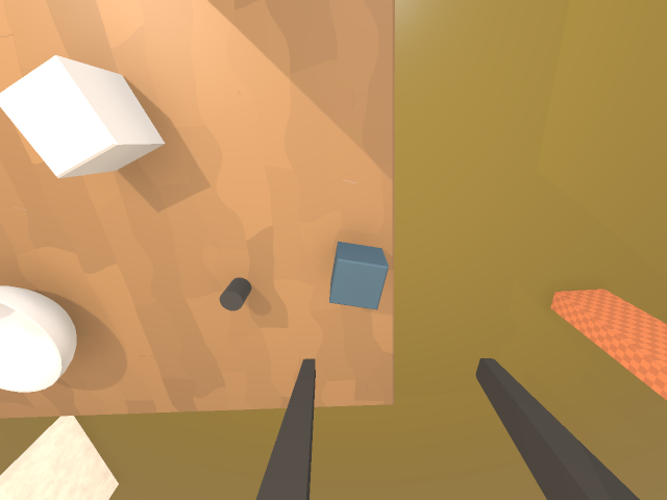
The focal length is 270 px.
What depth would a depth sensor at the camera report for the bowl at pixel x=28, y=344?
~30.5 centimeters.
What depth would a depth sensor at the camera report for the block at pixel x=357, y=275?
~22.2 centimeters.
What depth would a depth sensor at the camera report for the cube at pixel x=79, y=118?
~17.1 centimeters.
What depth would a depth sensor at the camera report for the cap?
~25.1 centimeters.
